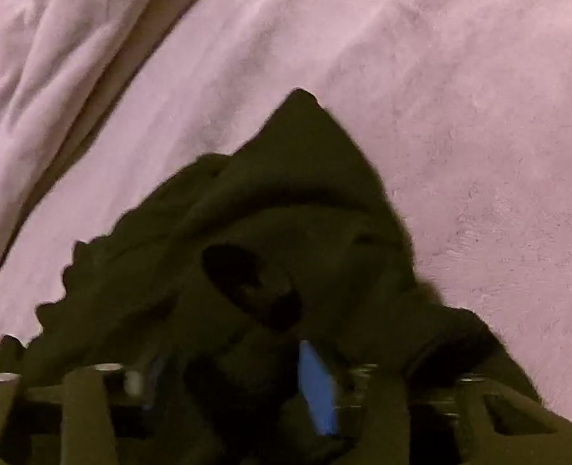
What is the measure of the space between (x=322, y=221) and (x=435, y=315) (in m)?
0.074

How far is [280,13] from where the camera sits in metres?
0.282

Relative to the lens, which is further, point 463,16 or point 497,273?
point 463,16

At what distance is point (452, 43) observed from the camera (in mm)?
186

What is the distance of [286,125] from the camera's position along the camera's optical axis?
20.3cm

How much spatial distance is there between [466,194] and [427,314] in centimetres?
6.0

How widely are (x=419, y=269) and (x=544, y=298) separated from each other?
0.045 m

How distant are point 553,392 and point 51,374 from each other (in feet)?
0.834

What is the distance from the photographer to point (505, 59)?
6.43 inches

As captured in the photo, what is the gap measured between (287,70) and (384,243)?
144mm

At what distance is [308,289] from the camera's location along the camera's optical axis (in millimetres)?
148

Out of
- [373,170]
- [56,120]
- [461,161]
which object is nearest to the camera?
[461,161]

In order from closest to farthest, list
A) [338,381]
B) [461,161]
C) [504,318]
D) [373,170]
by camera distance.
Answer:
[338,381], [504,318], [461,161], [373,170]

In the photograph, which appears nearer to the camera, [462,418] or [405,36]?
[462,418]

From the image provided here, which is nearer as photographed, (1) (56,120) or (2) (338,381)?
(2) (338,381)

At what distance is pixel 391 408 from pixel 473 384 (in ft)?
0.068

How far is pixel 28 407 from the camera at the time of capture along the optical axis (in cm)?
7.6

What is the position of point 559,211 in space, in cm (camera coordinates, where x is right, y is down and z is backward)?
(8.3, -0.6, -12.6)

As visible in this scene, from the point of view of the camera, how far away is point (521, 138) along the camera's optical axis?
14.5 cm

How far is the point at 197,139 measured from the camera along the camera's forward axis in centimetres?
28.7

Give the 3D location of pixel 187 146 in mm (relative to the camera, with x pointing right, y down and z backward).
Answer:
(-61, -55, -292)

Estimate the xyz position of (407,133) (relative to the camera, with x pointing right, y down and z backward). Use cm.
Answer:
(4.9, -3.9, -18.3)

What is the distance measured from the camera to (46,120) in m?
0.456
